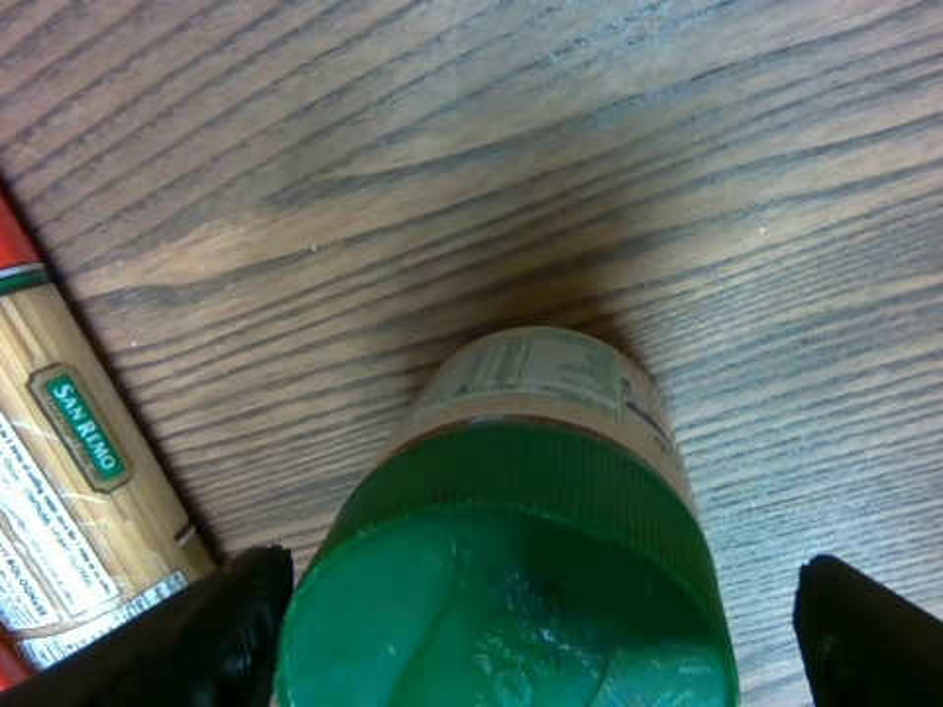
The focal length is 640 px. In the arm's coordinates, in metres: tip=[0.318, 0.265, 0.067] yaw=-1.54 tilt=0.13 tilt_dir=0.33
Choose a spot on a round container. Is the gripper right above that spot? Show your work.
Round container: at (507, 588)
Going straight down, the gripper lands at: (543, 584)
Offset right in the image ≈ -0.004 m
Offset up in the image ≈ 0.009 m
Image right, in the arm's axes = (cos(yaw), sin(yaw)) = (cos(-1.54), sin(-1.54)) = (0.031, -1.000)
Image up, in the arm's axes = (-sin(yaw), cos(yaw)) = (1.000, 0.031)
Move = offset right * image right + offset up * image up = -0.004 * (0.031, -1.000) + 0.009 * (1.000, 0.031) = (0.009, 0.004) m
Target = tip + move = (0.318, 0.265) + (0.009, 0.004) = (0.327, 0.269) m
Length of the move = sqrt(0.009^2 + 0.004^2) = 0.010 m
Lined up (within 0.02 m)? 0.010 < 0.02, so yes
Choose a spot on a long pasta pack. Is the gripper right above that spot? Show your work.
Long pasta pack: at (59, 531)
Going straight down, the gripper lands at: (543, 584)
Offset right in the image ≈ -0.117 m
Offset up in the image ≈ -0.024 m, after correcting for the viewing angle (in raw pixels, the point is above the landing spot)
Image right, in the arm's axes = (cos(yaw), sin(yaw)) = (cos(-1.54), sin(-1.54)) = (0.031, -1.000)
Image up, in the arm's axes = (-sin(yaw), cos(yaw)) = (1.000, 0.031)
Move = offset right * image right + offset up * image up = -0.117 * (0.031, -1.000) + (-0.024) * (1.000, 0.031) = (-0.028, 0.116) m
Target = tip + move = (0.318, 0.265) + (-0.028, 0.116) = (0.290, 0.381) m
Length of the move = sqrt((-0.028)^2 + 0.116^2) = 0.119 m
Lined up (within 0.02 m)? 0.119 >= 0.02, so no
